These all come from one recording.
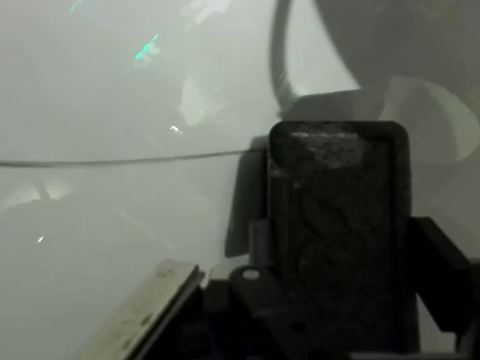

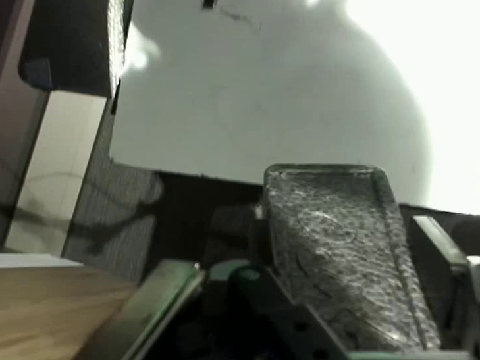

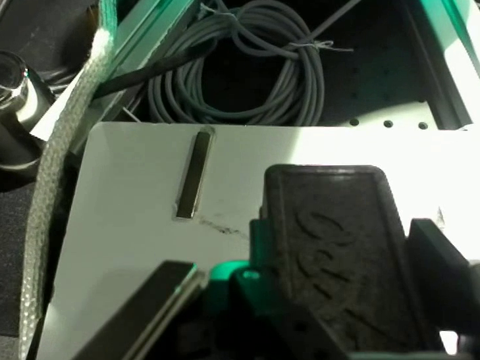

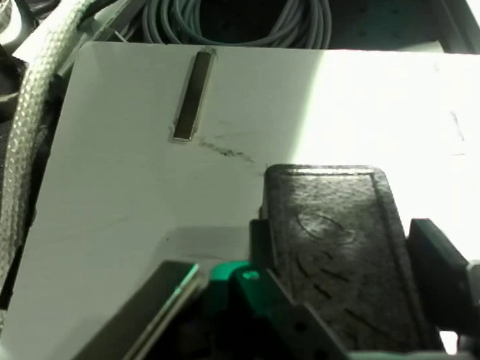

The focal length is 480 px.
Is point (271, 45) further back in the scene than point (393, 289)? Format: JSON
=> {"answer": true}
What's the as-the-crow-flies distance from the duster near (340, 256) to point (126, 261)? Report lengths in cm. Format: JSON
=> {"answer_cm": 11.6}
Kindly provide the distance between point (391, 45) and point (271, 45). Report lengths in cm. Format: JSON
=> {"answer_cm": 8.6}
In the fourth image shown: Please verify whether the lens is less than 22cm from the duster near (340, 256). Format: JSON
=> {"answer": true}
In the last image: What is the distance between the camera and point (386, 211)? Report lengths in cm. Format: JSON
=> {"answer_cm": 16.3}
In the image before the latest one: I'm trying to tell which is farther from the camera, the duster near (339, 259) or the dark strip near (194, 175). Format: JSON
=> {"answer": "dark strip"}
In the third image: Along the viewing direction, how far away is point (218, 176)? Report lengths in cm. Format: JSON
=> {"answer_cm": 29.5}
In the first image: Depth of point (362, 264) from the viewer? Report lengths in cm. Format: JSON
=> {"answer_cm": 15.1}
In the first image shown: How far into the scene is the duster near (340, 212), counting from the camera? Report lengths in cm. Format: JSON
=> {"answer_cm": 15.6}
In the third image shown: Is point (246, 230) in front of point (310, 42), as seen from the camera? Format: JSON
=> {"answer": true}
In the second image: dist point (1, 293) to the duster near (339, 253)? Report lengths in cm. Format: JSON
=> {"answer_cm": 94.8}
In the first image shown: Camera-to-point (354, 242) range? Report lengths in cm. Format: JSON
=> {"answer_cm": 15.3}
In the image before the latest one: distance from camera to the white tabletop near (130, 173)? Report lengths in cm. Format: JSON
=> {"answer_cm": 30.1}
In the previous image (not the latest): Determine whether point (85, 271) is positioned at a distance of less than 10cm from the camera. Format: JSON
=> {"answer": false}
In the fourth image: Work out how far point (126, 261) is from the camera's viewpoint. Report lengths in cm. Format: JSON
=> {"answer_cm": 23.1}
